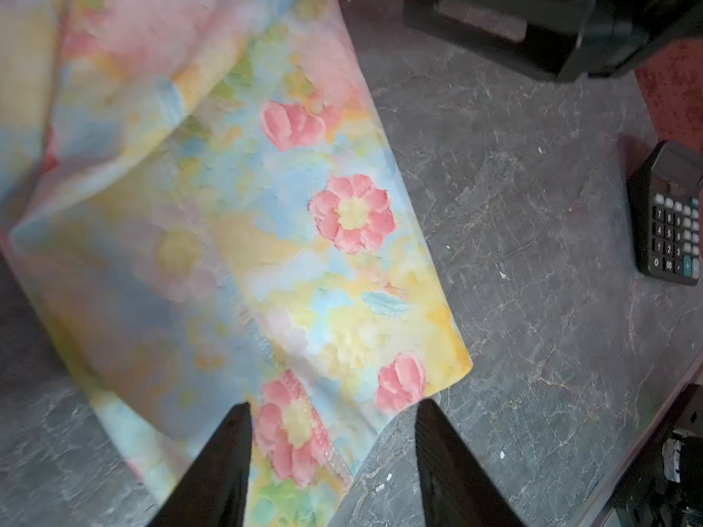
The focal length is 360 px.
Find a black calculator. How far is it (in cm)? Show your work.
Location: (663, 185)
Edge pixels: (659, 278), (671, 141)
Size in pixels = √((671 - 659)² + (278 - 141)²) = 138 px
Physical size ≈ 14.5 cm
Depth = focal length · physical size / size in pixels = 360 · 14.5 / 138 = 37.8 cm
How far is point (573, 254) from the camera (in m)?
0.353
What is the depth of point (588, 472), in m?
0.304
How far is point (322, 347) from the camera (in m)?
0.203
